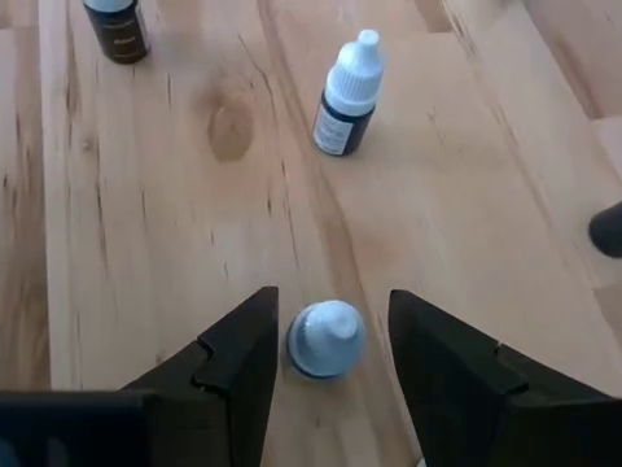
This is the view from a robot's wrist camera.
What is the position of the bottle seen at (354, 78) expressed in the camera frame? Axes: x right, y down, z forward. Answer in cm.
[1.5, -4.7, 12.5]
